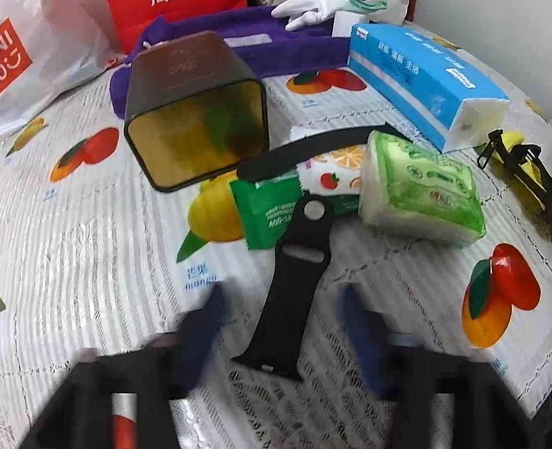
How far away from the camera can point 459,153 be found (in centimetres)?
17.9

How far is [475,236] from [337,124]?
13.4 centimetres

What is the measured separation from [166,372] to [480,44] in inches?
31.55

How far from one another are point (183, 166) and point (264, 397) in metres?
0.134

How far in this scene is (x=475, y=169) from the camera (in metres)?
0.169

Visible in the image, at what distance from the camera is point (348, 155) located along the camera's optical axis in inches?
6.38

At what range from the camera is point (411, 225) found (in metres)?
0.120

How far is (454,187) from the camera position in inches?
4.81

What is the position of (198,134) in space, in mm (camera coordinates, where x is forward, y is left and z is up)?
(140, 44, 50)

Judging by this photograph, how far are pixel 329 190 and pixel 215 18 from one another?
37.0 cm

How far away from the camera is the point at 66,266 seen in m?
0.135

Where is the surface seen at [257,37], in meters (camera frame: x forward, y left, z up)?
(0.287, 0.025, 0.243)

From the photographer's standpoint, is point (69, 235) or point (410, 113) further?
point (410, 113)

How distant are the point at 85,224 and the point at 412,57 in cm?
28.1

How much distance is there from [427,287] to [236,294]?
0.099m

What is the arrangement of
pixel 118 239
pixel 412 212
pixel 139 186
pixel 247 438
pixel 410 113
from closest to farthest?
pixel 247 438, pixel 412 212, pixel 118 239, pixel 139 186, pixel 410 113

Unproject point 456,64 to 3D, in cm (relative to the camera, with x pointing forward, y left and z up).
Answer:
(15.8, -15.2, 13.5)

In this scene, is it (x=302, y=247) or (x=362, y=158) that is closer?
(x=302, y=247)

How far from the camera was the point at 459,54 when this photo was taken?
1.115 ft

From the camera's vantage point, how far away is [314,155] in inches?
6.40

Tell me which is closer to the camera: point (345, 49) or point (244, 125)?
point (244, 125)

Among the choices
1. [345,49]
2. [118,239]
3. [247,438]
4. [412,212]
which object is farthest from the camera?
[345,49]

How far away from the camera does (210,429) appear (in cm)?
9.1
